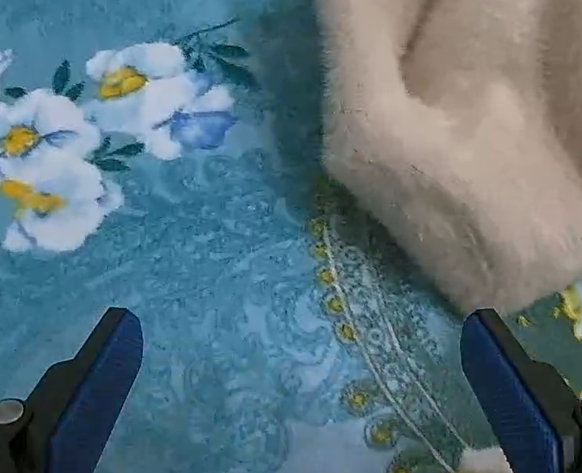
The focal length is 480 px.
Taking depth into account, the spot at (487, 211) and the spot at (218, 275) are 16.1 cm apart.
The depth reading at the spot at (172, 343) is 28.2 cm.
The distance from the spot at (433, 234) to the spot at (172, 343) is 16.6 cm.
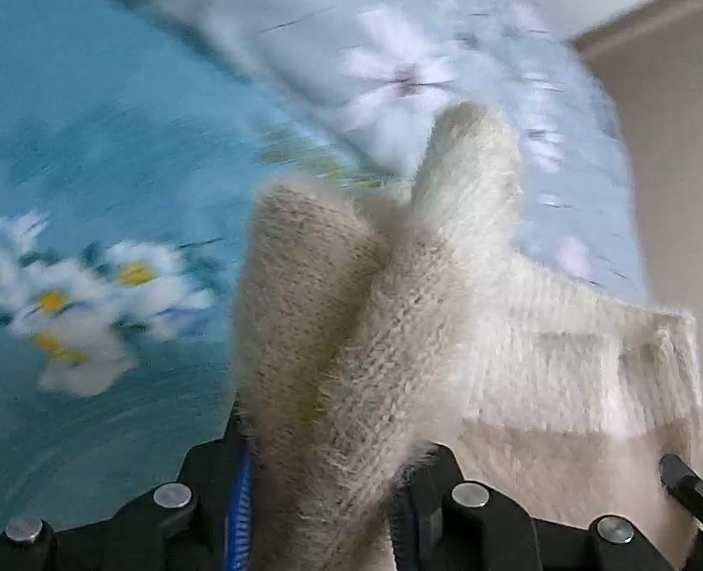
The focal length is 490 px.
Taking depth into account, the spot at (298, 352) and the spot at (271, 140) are 42.7 cm apart.
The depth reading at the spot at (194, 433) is 36.8 cm.
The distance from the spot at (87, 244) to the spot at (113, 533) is 33.1 cm.
